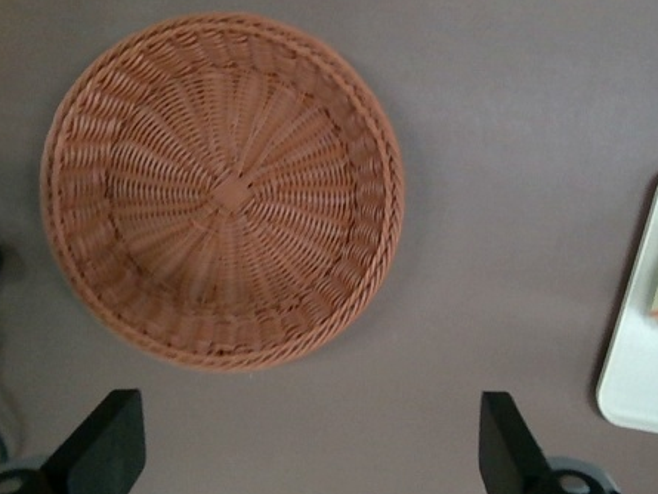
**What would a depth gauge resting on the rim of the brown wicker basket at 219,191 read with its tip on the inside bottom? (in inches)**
approximately 1.8 in

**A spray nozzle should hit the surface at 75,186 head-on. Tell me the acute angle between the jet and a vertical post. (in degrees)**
approximately 55 deg

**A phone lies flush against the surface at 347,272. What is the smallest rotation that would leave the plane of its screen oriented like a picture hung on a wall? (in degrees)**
approximately 34 deg

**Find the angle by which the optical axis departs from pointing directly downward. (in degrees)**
approximately 11 deg

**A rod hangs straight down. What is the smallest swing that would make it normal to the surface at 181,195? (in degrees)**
approximately 0 deg

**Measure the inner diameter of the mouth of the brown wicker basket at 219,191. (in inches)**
approximately 10.8 in

